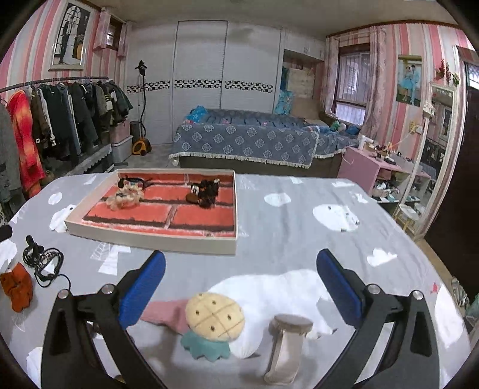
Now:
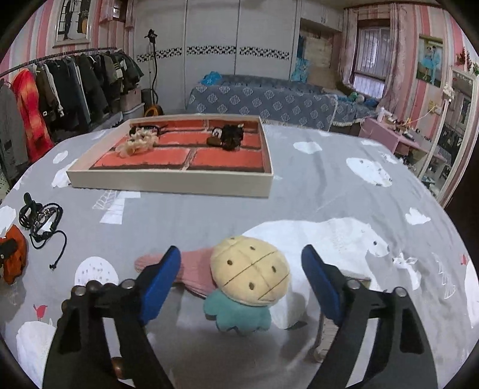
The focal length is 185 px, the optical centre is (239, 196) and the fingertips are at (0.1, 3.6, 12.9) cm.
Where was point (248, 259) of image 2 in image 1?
[209, 310]
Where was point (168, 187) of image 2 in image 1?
[153, 245]
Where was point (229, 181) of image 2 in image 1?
[201, 244]
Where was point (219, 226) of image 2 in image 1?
[194, 281]
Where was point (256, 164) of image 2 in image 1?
[227, 222]
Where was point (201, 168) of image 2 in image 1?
[180, 227]
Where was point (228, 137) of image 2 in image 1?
[204, 195]
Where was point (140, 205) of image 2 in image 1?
[131, 259]
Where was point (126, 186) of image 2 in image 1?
[118, 241]
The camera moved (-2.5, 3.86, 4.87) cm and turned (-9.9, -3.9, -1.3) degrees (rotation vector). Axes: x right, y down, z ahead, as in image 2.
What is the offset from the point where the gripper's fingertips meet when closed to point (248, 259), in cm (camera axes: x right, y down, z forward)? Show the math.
Match in image 1: (209, 310)
Lens distortion: too large to triangulate
Estimated depth ≈ 11.8 cm
Right of the camera ≈ 0.5 cm
Down from the camera ≈ 4.2 cm
From the fingertips = (right, down, depth) − fingertips = (0.5, 4.2, 11.8) − (0.1, 3.6, 12.9) = (0.4, 0.6, -1.1) cm
Would closing now pinch that exact spot? yes
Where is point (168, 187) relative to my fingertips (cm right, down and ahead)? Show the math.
Match in image 1: (153, 245)
Lens distortion: too large to triangulate
Estimated depth ≈ 22.0 cm
Right of the camera ≈ -8.9 cm
Down from the camera ≈ -1.1 cm
From the fingertips = (right, down, depth) − fingertips = (-8.9, -1.1, 22.0) − (0.1, 3.6, 12.9) = (-9.0, -4.7, 9.1) cm
Would closing now pinch that exact spot? no
